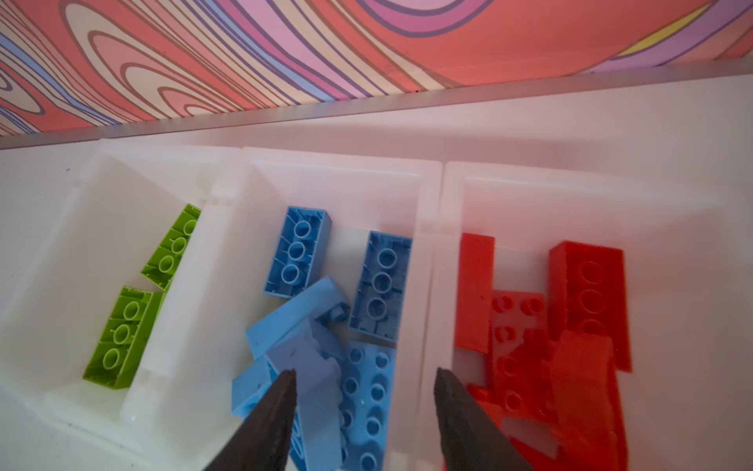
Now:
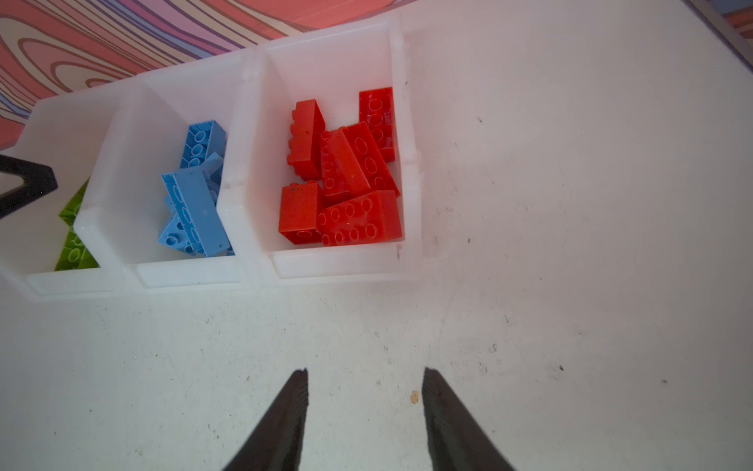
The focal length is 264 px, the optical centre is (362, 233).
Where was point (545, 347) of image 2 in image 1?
out of view
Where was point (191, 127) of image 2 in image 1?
[290, 211]
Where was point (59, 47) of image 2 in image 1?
[136, 47]
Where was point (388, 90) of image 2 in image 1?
[618, 253]
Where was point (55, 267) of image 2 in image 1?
[83, 372]
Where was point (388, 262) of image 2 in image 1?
out of view
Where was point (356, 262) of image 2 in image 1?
out of view
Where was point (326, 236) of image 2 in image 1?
out of view
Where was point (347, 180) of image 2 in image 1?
[561, 431]
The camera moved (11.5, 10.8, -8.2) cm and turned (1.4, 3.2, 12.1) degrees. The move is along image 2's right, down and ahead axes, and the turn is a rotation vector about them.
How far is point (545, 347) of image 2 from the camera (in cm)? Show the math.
Same point in image 1: out of view, so can't triangulate
Depth ≈ 17.9 cm
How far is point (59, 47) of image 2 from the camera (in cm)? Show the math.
Same point in image 1: (136, 47)
Lens distortion: small, but non-square pixels can throw off triangulation
Depth ≈ 33.5 cm
